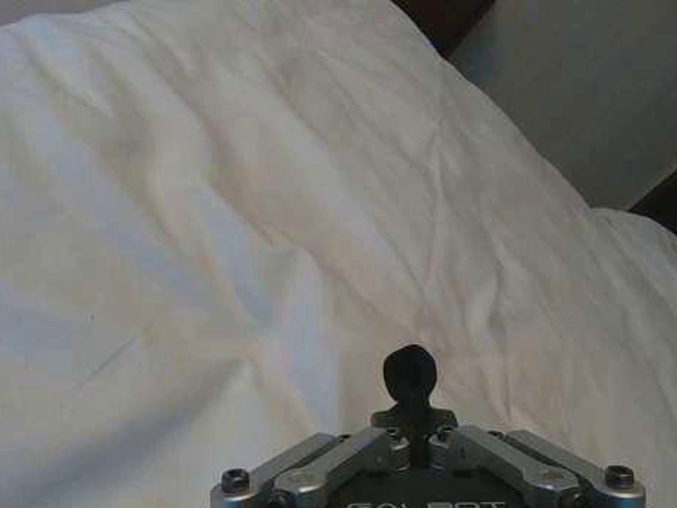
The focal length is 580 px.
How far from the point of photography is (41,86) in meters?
0.277

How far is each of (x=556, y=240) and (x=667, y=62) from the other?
2.961 m

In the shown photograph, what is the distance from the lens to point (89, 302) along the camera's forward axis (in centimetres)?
21.7

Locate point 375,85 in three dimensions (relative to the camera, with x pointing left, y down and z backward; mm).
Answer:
(-47, -205, -714)

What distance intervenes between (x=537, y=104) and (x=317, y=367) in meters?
3.404

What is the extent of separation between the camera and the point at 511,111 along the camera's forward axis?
3342 mm

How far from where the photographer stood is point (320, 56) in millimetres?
680

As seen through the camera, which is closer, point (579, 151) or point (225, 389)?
point (225, 389)

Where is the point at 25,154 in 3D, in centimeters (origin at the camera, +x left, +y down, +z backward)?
(12.5, -4.0, -24.1)

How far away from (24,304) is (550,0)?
341.3cm

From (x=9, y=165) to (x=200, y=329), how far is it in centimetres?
9.6

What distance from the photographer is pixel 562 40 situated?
3.147 m

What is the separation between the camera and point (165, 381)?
218 millimetres

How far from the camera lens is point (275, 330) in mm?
271

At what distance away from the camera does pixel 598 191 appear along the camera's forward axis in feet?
11.508

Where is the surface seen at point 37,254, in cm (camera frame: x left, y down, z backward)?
(10.8, 0.1, -21.5)

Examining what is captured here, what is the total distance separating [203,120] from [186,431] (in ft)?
0.695

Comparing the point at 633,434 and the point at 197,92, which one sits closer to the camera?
the point at 197,92

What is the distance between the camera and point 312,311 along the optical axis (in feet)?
0.940

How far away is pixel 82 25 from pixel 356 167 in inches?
8.00

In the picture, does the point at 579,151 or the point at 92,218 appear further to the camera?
the point at 579,151

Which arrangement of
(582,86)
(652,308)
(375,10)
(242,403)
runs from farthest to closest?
1. (582,86)
2. (375,10)
3. (652,308)
4. (242,403)

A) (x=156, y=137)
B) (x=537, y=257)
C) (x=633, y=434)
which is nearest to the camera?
(x=156, y=137)
